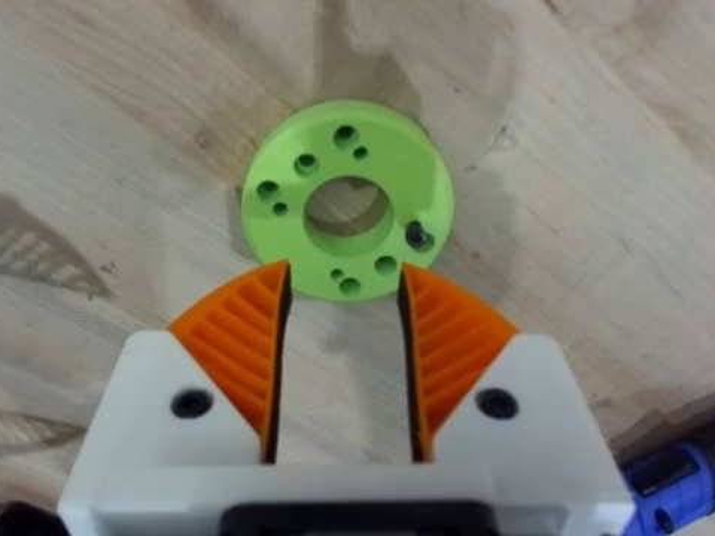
How far from the camera would you say pixel (67, 387) is? 29.3 cm.
farther from camera: pixel (45, 197) or pixel (329, 329)? Pixel (329, 329).
Along the viewing direction, how far away is pixel (434, 167)? 21.6 cm.
